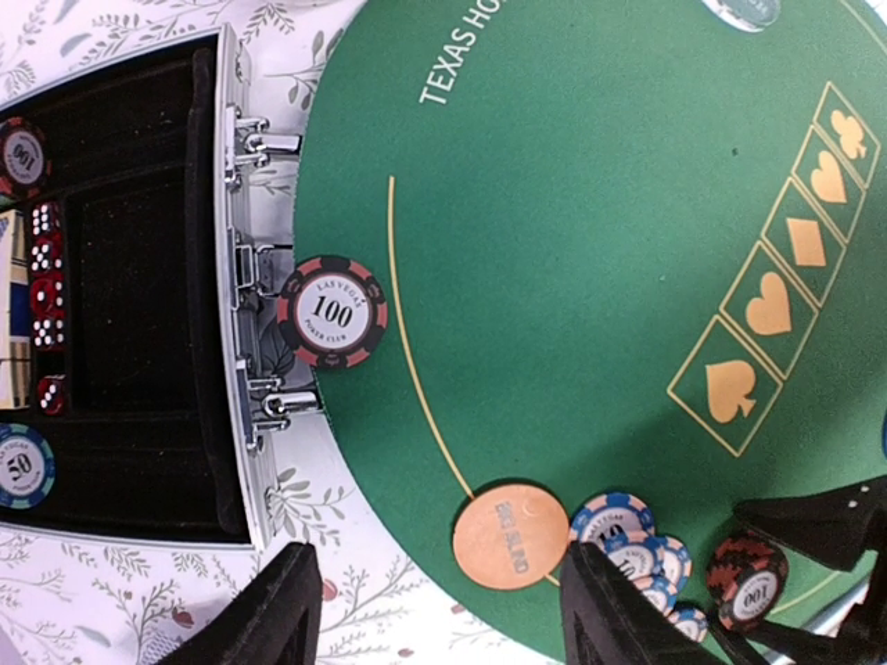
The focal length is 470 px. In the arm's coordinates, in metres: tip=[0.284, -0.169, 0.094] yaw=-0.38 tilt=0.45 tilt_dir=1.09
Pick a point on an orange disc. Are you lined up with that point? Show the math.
Orange disc: at (513, 532)
Spot straight below the gripper: (430, 461)
Gap right in the image: about 0.033 m
Gap up in the image: about -0.032 m
Image right, in the arm's axes = (cos(yaw), sin(yaw)) = (cos(-0.38), sin(-0.38)) = (0.929, -0.371)
Image up, in the arm's axes = (-sin(yaw), cos(yaw)) = (0.371, 0.929)
Move = gap right * image right + gap up * image up = 0.033 * (0.929, -0.371) + (-0.032) * (0.371, 0.929) = (0.019, -0.042) m
New position = tip + move = (0.284, -0.169) + (0.019, -0.042) = (0.303, -0.211) m
Length of the move = sqrt(0.019^2 + (-0.042)^2) = 0.046 m
Lined up (within 0.02 m)? 0.046 >= 0.02, so no
